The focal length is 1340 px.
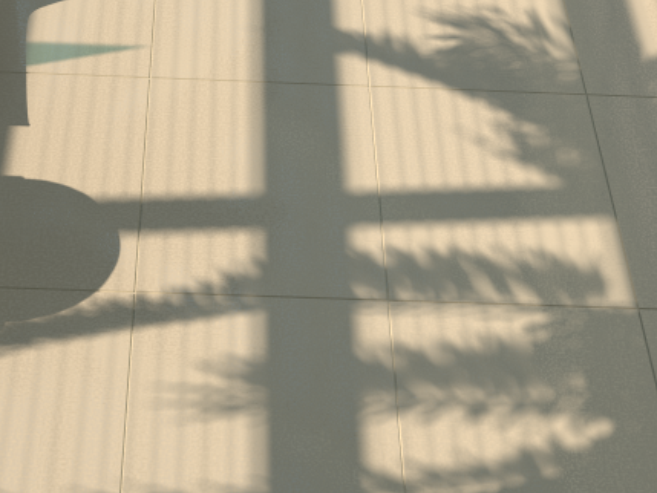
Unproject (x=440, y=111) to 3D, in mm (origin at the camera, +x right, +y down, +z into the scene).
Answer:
(408, -482, 5185)

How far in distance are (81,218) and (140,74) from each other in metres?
0.82

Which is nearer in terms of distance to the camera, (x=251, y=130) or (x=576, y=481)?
(x=576, y=481)

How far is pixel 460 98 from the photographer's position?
17.2ft

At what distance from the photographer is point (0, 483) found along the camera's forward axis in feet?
12.2

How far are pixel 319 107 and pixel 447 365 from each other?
4.33 feet

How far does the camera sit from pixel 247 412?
4006 mm

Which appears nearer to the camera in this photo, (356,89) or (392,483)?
(392,483)

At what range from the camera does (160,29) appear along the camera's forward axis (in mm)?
5416

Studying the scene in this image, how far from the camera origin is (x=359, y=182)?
4.84 meters

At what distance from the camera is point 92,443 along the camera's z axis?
3.86 m

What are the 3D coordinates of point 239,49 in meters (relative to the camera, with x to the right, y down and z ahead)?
(-0.34, -0.73, 5.36)

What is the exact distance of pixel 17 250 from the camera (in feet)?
14.6

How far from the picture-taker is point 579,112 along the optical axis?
17.2ft

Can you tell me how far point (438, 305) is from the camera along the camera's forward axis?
442 centimetres

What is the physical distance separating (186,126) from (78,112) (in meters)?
0.39

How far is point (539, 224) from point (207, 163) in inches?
46.3

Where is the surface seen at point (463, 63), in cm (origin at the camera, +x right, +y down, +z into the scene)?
(51, -68, 541)

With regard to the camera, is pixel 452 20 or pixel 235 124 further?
pixel 452 20

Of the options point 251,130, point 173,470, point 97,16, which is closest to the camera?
point 173,470

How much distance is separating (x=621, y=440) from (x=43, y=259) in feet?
6.33

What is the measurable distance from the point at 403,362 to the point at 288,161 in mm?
1011

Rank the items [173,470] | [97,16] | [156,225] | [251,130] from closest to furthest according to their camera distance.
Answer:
[173,470], [156,225], [251,130], [97,16]
